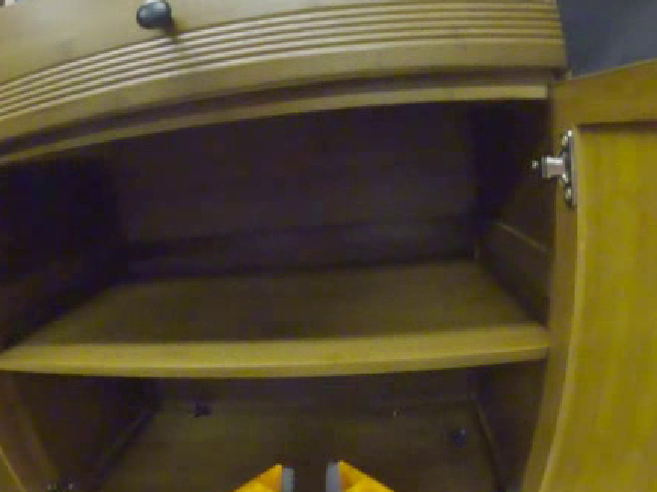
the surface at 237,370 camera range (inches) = 14
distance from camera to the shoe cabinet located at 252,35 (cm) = 29
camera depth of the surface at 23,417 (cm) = 42
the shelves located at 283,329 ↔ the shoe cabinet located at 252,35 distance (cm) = 28
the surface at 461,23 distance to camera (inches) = 11
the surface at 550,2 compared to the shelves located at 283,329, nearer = surface at 550,2
